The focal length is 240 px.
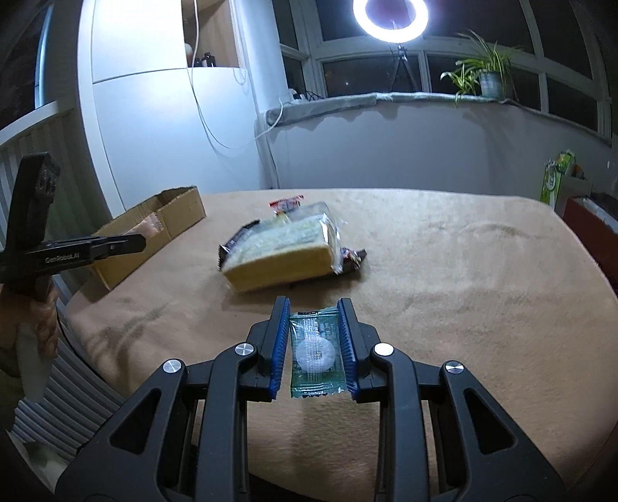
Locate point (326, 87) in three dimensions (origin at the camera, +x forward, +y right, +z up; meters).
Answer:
(1.345, 0.112, 1.052)

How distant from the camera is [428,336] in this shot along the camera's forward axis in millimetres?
152

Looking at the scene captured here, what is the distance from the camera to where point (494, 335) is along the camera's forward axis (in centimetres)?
13.2

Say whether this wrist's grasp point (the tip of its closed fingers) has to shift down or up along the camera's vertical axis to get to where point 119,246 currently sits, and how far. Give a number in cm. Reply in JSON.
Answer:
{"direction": "up", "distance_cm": 3.4}

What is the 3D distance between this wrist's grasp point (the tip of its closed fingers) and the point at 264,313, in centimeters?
8.7

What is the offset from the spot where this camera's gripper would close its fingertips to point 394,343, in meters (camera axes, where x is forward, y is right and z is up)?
(0.024, 0.060, -0.035)

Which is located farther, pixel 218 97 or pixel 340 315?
pixel 218 97

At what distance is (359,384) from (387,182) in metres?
0.819

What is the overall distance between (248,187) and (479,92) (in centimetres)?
89.7

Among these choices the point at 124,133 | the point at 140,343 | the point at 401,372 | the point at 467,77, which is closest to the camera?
the point at 401,372

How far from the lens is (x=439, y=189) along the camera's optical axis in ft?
2.397

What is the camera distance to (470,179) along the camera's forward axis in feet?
2.182

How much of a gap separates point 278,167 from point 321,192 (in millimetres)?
547

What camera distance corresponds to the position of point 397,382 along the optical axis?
0.189ft

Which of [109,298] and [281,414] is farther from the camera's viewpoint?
[109,298]

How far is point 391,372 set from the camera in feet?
0.207

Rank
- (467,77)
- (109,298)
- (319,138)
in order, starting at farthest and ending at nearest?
(319,138), (467,77), (109,298)

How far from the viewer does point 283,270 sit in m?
0.201

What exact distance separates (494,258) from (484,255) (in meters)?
0.014

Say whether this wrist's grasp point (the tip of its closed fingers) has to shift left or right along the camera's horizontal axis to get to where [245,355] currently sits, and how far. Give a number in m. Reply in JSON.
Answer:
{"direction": "left", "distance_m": 0.023}

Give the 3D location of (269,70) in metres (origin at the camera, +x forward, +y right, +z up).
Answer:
(0.839, -0.181, 0.771)

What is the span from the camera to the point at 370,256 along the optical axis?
250 mm

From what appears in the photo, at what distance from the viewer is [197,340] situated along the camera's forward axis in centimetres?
18.0

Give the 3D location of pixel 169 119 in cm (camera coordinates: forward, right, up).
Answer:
(48.7, -37.4, 33.2)

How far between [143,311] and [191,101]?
607 millimetres

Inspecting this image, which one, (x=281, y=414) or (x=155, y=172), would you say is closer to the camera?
(x=281, y=414)

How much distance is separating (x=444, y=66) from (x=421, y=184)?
3.273 ft
